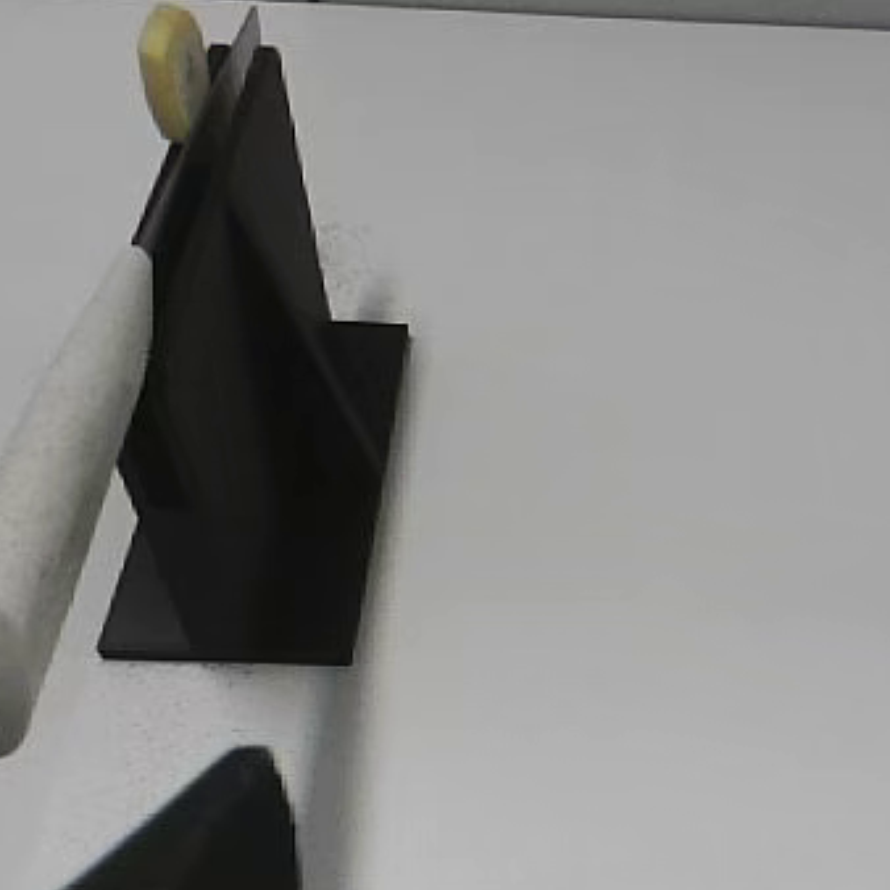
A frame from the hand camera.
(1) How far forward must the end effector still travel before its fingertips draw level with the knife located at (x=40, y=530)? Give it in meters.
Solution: It's 0.13 meters.
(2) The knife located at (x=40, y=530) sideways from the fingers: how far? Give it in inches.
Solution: 4 inches left, roughly.
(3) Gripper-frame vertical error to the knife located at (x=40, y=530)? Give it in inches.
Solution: The gripper should go 1 inch down.
